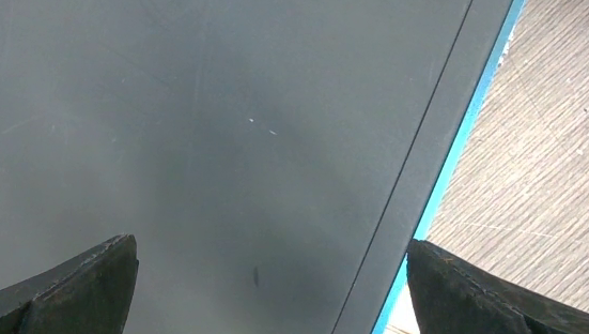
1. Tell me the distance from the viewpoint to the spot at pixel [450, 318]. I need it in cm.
11.2 cm
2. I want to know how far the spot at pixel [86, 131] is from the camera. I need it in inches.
7.7 in
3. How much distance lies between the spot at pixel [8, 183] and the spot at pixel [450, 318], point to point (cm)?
18.5 cm
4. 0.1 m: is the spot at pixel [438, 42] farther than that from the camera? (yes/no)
yes
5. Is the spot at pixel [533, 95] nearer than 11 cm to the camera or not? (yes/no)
no
